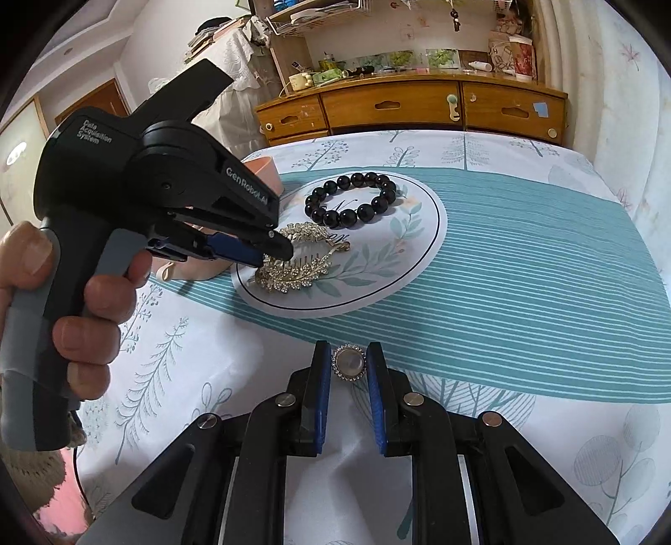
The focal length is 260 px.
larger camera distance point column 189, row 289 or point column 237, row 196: point column 189, row 289
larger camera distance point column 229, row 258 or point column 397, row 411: point column 229, row 258
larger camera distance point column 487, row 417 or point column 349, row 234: point column 349, row 234
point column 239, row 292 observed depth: 20.2 cm
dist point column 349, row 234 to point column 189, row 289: 16.9 cm
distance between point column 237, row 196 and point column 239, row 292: 11.6 cm
